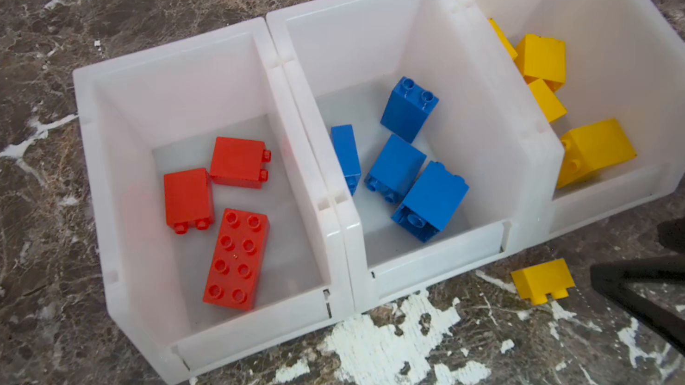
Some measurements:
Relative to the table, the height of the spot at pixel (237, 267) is 0.026m.
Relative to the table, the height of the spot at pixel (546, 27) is 0.028m.
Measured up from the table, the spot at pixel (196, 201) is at 0.018m.
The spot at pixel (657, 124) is 0.052m above the table.
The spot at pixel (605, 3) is 0.067m above the table.
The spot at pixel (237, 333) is 0.042m above the table.
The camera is 0.234m above the table.
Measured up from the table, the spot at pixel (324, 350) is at 0.000m.
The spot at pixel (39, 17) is 0.000m above the table.
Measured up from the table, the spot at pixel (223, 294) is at 0.020m.
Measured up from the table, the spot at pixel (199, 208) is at 0.018m.
